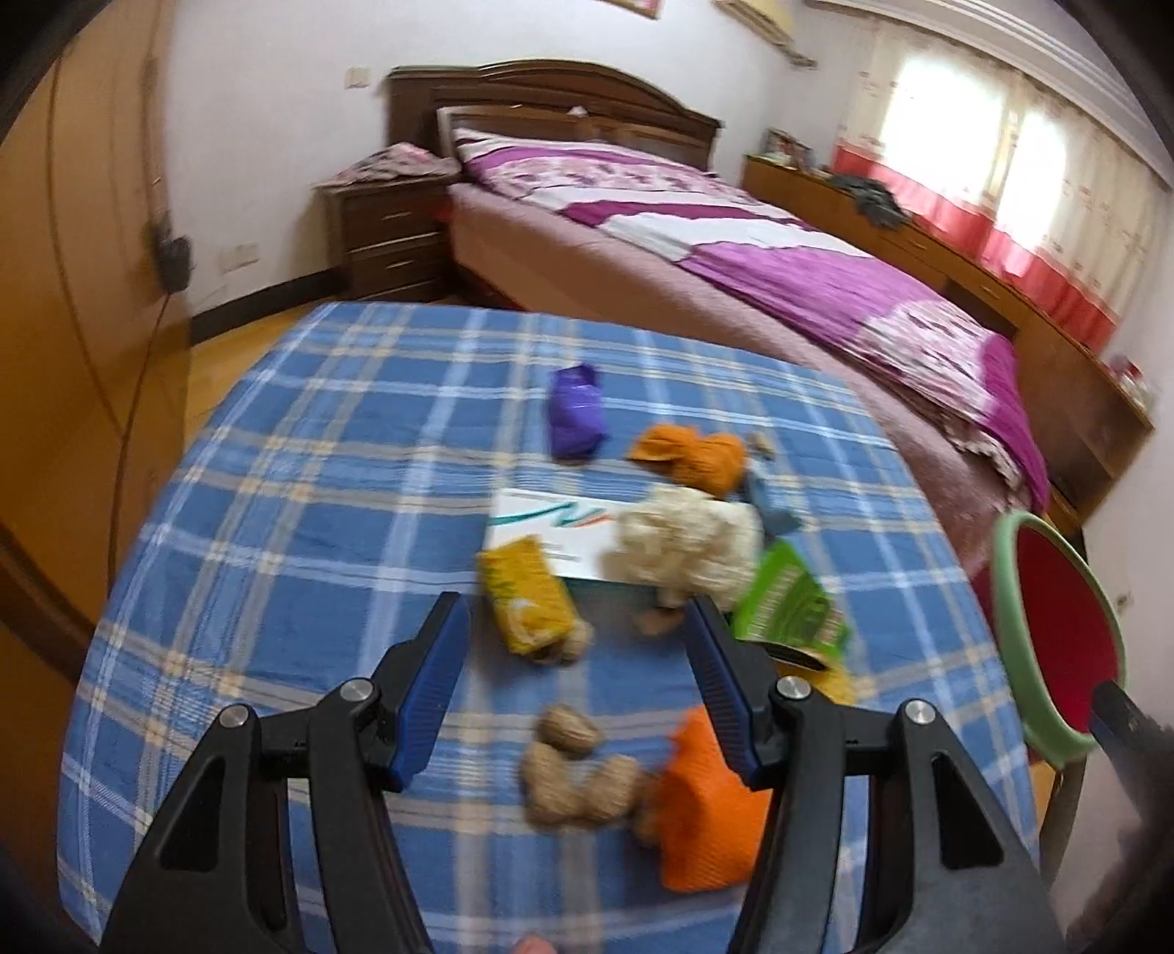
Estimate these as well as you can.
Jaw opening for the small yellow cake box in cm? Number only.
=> 2.8
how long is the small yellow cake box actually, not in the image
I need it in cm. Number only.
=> 4.3
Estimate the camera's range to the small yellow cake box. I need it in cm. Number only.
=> 16.5
